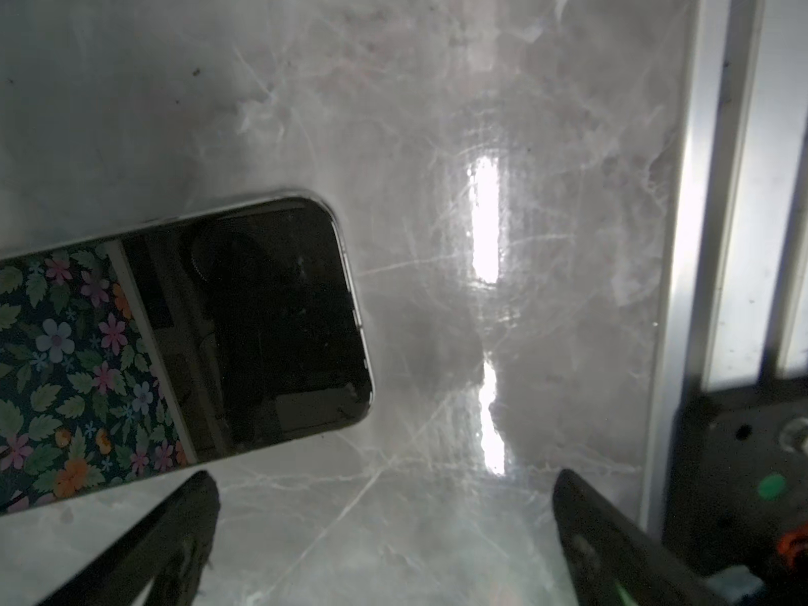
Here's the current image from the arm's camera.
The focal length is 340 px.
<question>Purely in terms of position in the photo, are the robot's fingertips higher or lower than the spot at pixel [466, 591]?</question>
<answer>Higher.</answer>
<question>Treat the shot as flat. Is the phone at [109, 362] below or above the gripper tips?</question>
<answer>Above.</answer>
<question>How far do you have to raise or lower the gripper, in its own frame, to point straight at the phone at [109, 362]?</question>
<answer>Up 0.027 m.</answer>
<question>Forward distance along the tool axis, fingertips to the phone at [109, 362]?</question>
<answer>0.017 m.</answer>
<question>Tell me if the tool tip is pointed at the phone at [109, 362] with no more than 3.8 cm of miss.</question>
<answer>No.</answer>
